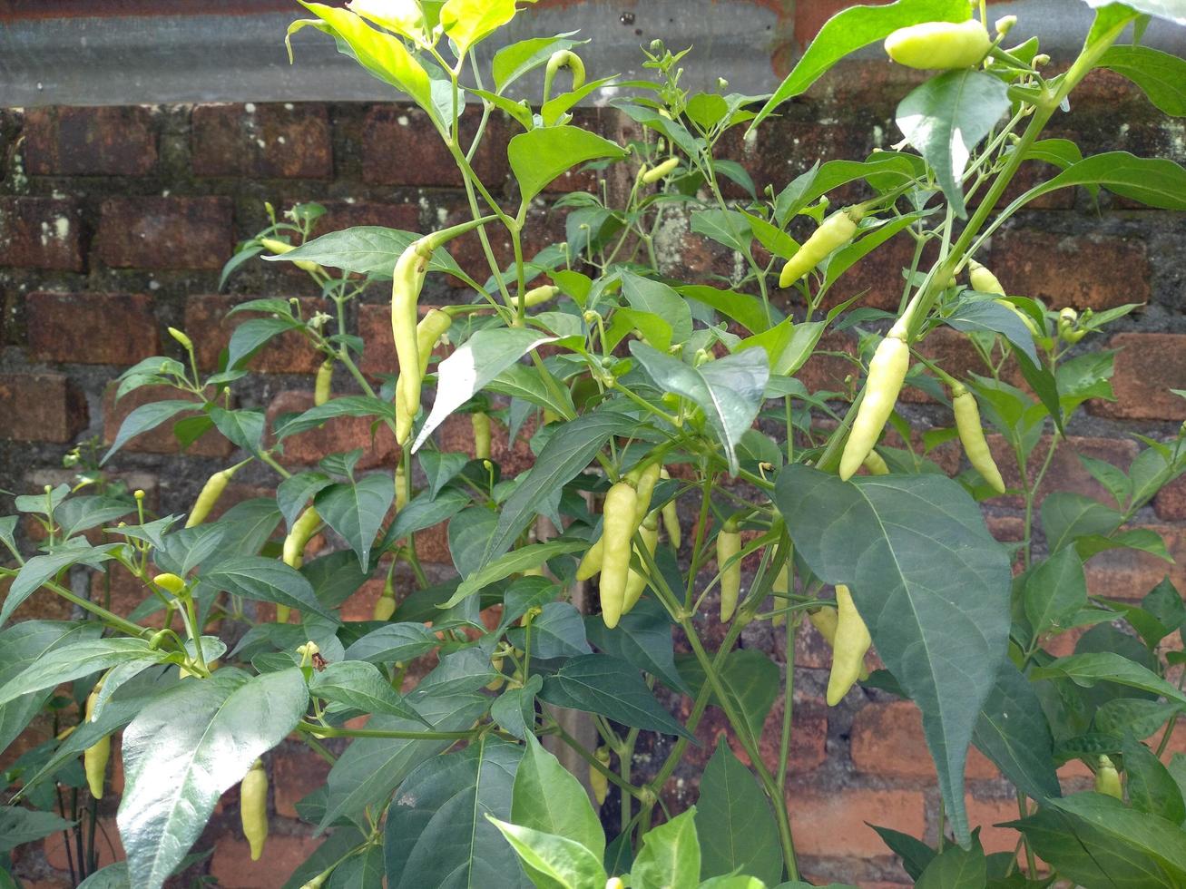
Input: Estimate, in the real 3D scene, the distance from the drooping pepper at (877,398) to the surface at (1018,740). Measure in centimeters.
Output: 14.7 centimetres
Input: Quick check: how far is the green leaf at (914,594) from the surface at (951,560)? Measure in centimeters.
Output: 1.8 centimetres
Input: If I'm looking through this camera, how far away is the green leaf at (914,594)? Measure in centimeters.
Output: 45.4 centimetres
Input: Depth to the drooping pepper at (877,398), please. Measure in centimeters.
Output: 45.7 centimetres
